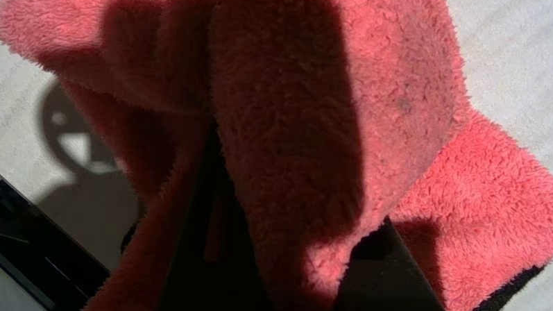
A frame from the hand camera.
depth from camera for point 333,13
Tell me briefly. The range from the camera to point 333,13 is 8.2 cm.
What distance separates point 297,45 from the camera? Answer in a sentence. From where the picture was taken, point 297,45 is about 8.1 cm away.
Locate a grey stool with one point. I can't spot any grey stool.
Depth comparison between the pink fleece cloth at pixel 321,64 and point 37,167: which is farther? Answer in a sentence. Of the pink fleece cloth at pixel 321,64 and point 37,167, the more distant from the viewpoint is point 37,167.
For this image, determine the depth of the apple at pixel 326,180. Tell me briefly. The camera can't see the apple from here.
